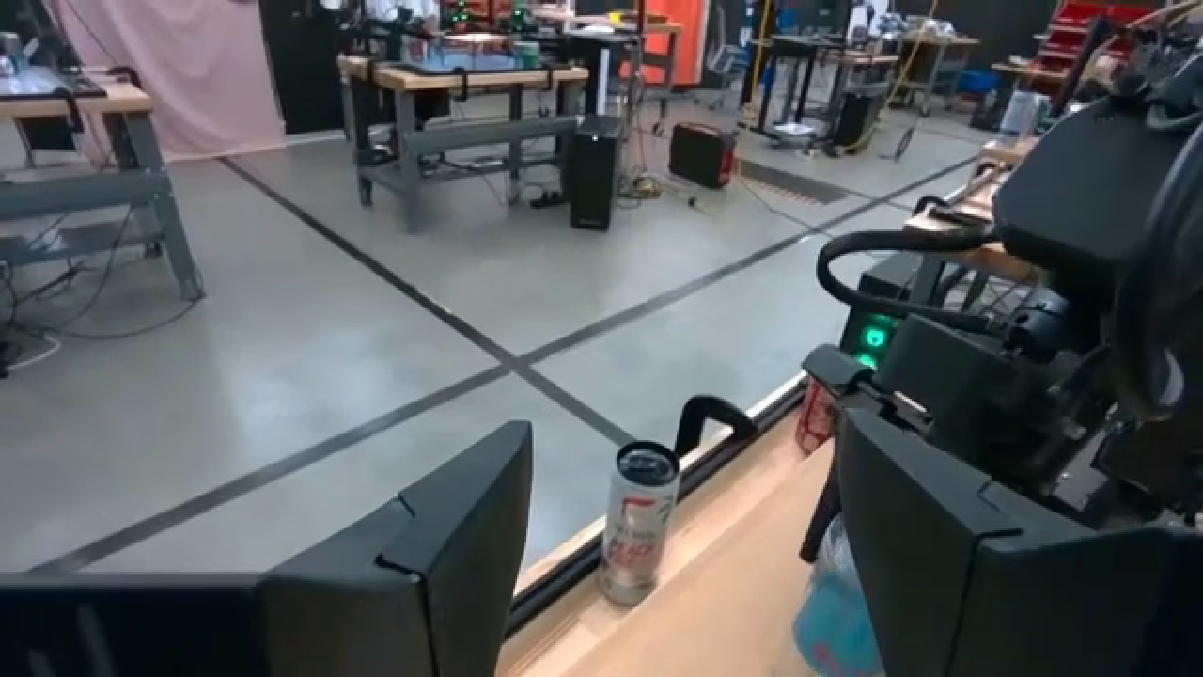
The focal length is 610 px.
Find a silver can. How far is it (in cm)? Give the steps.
Pixel: (645, 482)
Edges: (608, 518), (667, 529)
Span in the image = sqrt((667 - 608)^2 + (529 - 518)^2) = 60 px
True span: about 5.1 cm
Depth = focal length * true span / span in the image = 610 * 5.1 / 60 = 51.9 cm
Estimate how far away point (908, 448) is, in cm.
8.6
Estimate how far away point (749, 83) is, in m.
5.345
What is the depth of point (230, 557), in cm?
152.0
